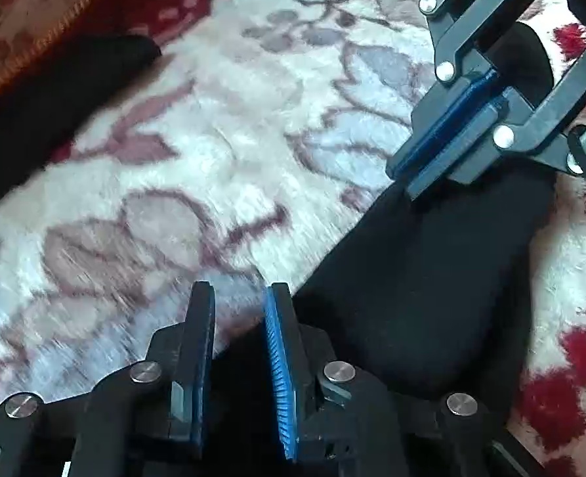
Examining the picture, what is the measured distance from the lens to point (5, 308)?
0.137 meters

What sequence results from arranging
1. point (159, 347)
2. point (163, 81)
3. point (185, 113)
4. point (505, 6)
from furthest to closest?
point (163, 81), point (185, 113), point (505, 6), point (159, 347)

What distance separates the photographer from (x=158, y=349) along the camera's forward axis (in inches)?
3.50

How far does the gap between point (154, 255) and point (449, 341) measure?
116 mm

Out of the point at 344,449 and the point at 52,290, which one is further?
the point at 52,290

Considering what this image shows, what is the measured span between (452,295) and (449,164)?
1.92 inches

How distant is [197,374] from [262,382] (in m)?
0.039

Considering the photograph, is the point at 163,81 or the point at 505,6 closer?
the point at 505,6

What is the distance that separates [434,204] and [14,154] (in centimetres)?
23.1

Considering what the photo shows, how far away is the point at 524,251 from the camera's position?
148 millimetres

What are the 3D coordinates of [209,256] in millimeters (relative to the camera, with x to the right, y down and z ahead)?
(-32, 7, 153)

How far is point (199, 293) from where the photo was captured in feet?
0.368

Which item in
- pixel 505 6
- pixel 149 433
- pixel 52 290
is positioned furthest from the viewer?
pixel 52 290

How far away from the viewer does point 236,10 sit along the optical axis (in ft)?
0.980

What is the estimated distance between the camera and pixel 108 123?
212mm

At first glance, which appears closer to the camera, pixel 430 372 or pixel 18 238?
pixel 430 372

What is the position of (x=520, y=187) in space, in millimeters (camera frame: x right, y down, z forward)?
(95, -18, 147)

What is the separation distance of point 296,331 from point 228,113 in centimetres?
14.3

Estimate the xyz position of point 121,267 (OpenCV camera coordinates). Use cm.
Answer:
(-6.8, 1.3, 15.1)

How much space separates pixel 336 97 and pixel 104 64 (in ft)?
0.523

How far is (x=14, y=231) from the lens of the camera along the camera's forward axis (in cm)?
16.4

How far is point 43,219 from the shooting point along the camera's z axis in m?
0.169

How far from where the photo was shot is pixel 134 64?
236 mm
